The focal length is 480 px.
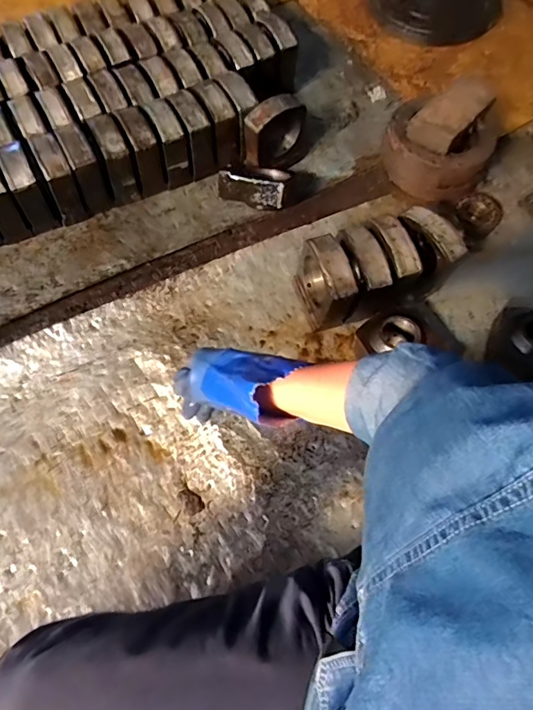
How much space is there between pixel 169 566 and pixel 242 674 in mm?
497

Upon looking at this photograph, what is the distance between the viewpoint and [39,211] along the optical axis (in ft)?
3.800

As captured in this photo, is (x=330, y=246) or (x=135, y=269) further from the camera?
(x=135, y=269)

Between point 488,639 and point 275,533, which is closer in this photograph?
point 488,639

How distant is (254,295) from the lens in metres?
1.123

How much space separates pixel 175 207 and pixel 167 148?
146mm

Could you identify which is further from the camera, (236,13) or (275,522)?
(236,13)

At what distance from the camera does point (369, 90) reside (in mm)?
1475

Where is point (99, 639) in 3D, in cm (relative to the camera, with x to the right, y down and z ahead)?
(-14.5, 24.7, 40.0)

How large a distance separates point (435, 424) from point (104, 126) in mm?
1182

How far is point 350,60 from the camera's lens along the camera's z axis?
4.977ft

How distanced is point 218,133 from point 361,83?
1.795 ft

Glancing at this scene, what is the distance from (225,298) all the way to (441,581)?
94.3 cm

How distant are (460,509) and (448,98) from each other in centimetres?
115.8

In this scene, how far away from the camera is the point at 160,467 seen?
969 mm

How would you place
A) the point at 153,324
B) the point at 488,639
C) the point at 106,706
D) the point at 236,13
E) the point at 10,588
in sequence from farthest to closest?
the point at 236,13 > the point at 153,324 > the point at 10,588 > the point at 106,706 > the point at 488,639

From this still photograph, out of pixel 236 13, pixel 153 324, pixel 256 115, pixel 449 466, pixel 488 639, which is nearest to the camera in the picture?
pixel 488 639

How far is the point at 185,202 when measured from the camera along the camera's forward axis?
127.3 cm

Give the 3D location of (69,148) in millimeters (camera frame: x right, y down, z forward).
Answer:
(-471, -490, 1127)

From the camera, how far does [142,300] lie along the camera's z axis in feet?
3.525

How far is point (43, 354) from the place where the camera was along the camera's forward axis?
1021 millimetres

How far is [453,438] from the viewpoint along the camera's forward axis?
0.803ft

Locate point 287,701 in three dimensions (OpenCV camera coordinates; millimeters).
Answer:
(18, 307, 416)
